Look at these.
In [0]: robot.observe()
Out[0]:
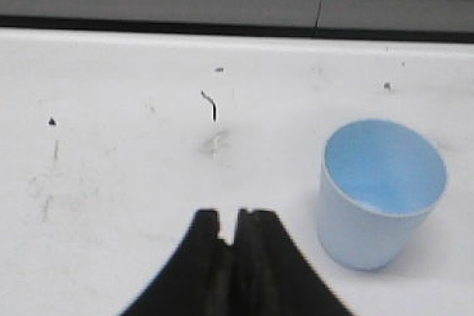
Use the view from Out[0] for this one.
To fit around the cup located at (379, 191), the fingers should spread 7.0 cm.
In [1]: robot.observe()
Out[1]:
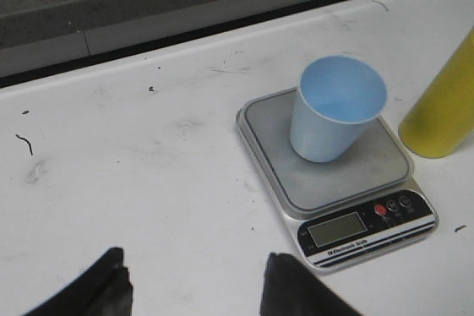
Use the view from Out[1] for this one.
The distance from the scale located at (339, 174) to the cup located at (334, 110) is 6.4 cm.
